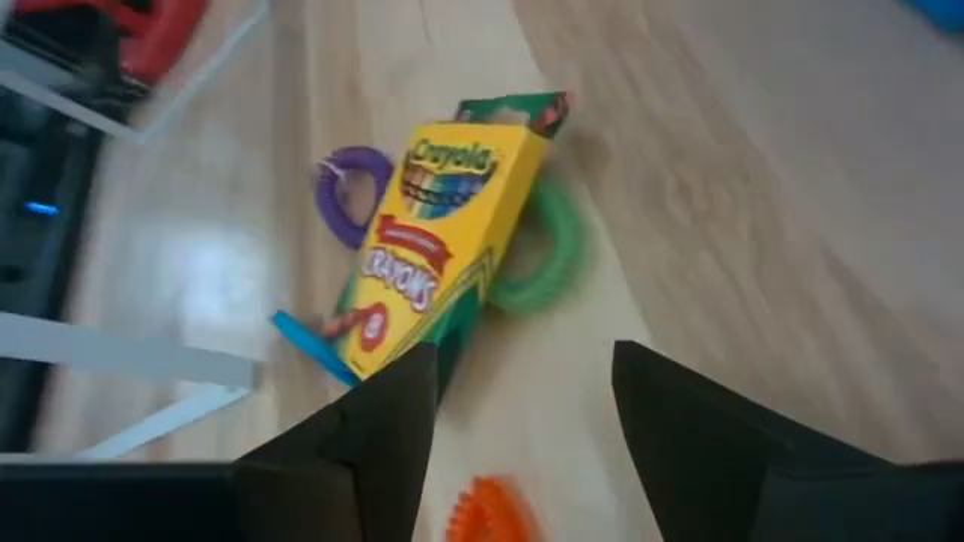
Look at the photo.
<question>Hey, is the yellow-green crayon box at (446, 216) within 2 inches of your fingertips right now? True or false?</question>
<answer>False</answer>
